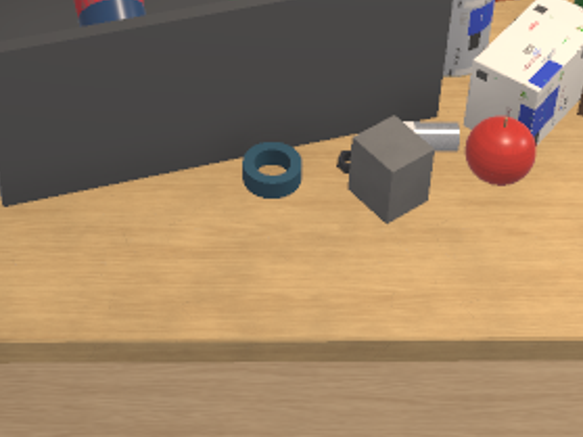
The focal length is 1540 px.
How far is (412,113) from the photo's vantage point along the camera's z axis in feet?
4.583

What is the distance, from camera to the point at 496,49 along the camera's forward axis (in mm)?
1356

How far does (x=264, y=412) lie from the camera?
1984 millimetres

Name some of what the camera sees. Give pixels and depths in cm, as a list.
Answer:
- box (535, 65): 134.2 cm
- battery (437, 134): 136.1 cm

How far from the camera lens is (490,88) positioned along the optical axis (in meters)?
1.354

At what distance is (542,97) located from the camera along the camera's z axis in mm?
1335

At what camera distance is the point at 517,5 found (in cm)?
152.8

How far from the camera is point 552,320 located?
124.9 cm

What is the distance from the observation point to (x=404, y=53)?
1.338 metres
